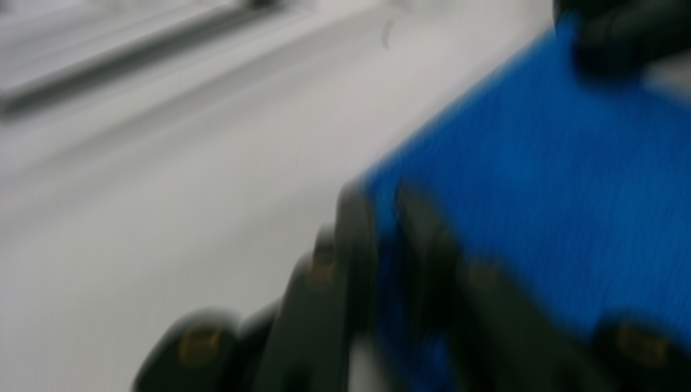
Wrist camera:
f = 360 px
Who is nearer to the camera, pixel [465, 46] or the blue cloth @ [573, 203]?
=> I'd say the blue cloth @ [573, 203].
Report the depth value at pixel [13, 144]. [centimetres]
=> Pixel [13, 144] sits about 11.0 centimetres away.
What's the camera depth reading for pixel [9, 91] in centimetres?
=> About 11.7 centimetres.
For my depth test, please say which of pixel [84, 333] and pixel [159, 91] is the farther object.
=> Farther: pixel [159, 91]
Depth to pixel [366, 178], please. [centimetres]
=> Maybe 11.2 centimetres.
